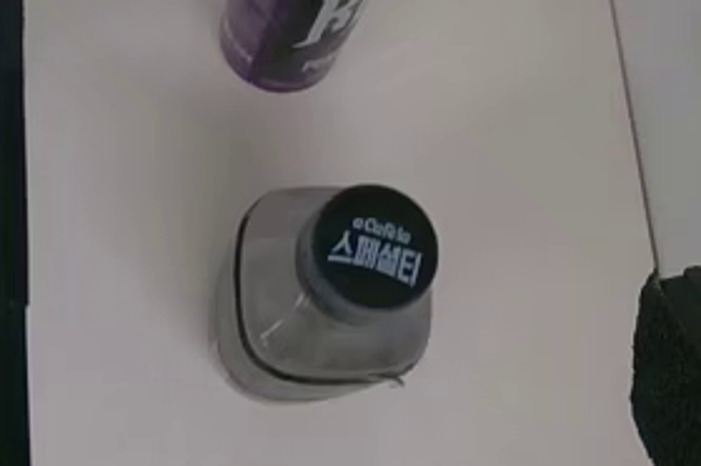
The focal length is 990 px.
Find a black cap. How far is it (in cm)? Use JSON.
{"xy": [376, 251], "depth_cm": 28.6}
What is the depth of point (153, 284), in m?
0.430
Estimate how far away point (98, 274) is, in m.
0.425
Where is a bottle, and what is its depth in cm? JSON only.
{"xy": [326, 276], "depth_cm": 28.1}
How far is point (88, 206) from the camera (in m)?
0.431
